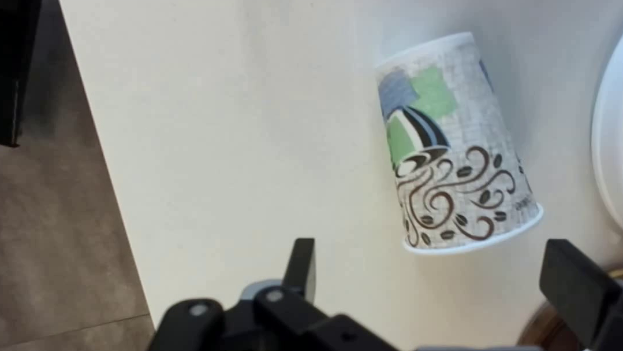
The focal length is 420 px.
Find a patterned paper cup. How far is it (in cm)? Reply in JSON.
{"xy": [466, 199], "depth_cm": 23.4}
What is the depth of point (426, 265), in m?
0.326
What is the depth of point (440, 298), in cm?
33.5
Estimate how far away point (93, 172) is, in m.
1.048
